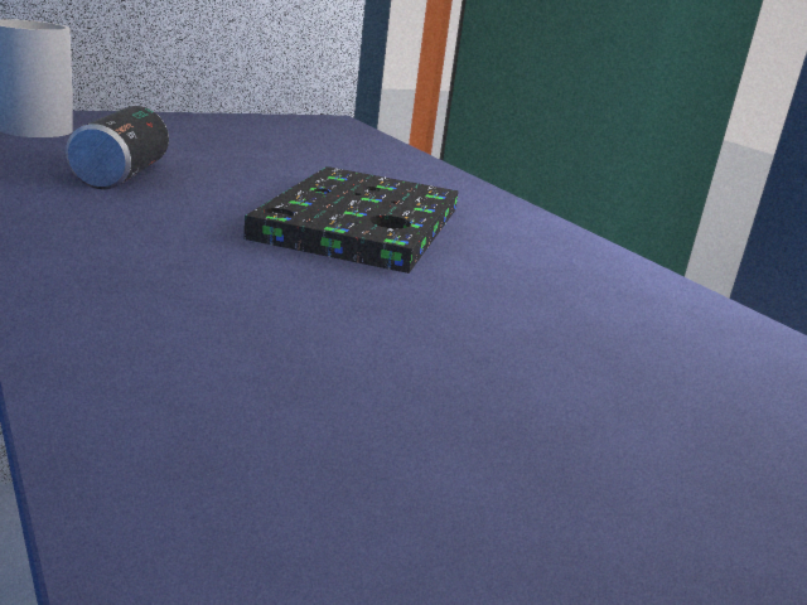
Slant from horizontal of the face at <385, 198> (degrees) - 0 degrees
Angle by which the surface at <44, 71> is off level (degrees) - 89 degrees
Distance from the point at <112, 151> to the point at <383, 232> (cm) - 29.2 centimeters
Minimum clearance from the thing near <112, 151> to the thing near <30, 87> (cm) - 12.0 centimeters
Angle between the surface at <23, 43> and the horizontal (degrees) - 90 degrees
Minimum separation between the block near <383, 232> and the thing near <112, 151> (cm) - 15.2 centimeters
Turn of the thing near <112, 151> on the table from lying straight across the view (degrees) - 87 degrees
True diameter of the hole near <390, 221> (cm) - 3.9 centimeters
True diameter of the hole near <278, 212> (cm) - 2.9 centimeters
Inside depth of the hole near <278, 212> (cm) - 0.4 centimeters
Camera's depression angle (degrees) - 23 degrees
